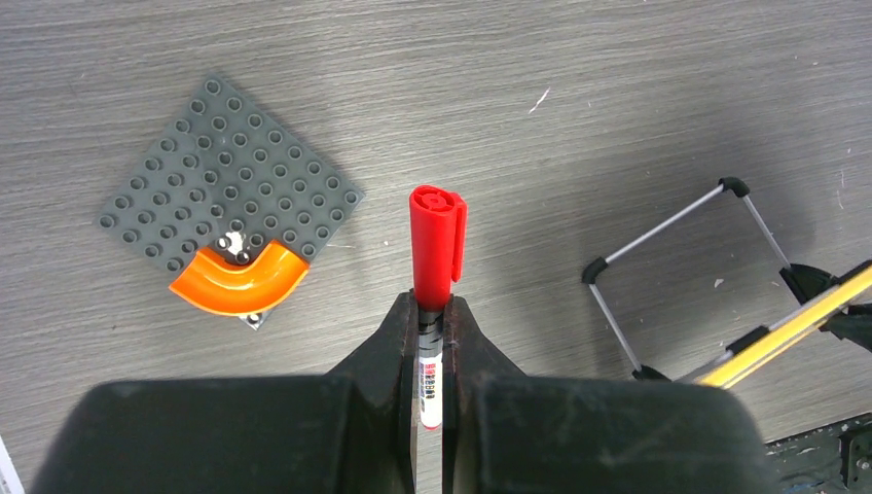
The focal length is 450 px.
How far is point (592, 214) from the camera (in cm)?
36.7
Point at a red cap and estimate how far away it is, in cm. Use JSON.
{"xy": [437, 206], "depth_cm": 11.1}
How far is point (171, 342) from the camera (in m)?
0.322
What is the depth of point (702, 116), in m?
0.369
